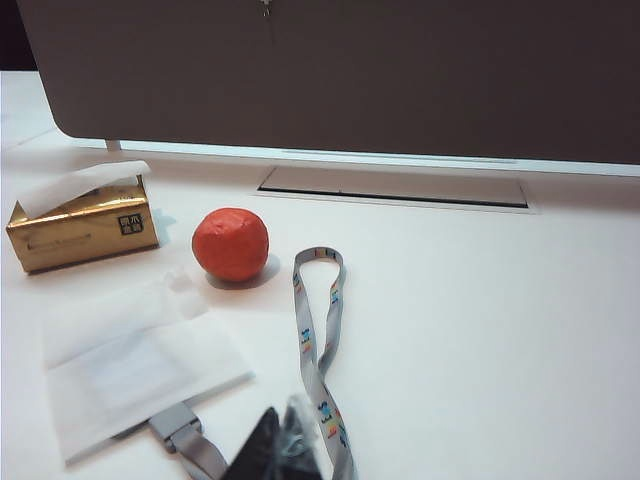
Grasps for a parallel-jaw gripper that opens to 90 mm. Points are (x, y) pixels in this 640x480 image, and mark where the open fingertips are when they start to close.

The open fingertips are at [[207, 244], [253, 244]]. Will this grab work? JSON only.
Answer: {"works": false, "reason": "too_narrow"}

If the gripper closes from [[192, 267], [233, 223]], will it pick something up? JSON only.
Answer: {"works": true}

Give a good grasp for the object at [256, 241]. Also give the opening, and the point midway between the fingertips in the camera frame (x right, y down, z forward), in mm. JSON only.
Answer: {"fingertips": [[185, 244], [275, 244]], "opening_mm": 88, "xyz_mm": [-93, 6, 443]}

